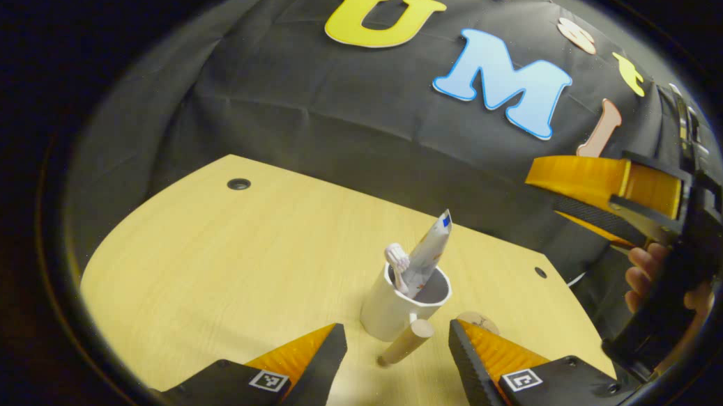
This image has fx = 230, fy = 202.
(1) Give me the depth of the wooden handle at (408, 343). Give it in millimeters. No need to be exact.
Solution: Approximately 159 mm.
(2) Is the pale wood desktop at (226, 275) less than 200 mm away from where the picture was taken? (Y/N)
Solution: N.
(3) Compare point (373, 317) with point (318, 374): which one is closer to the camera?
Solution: Point (318, 374).
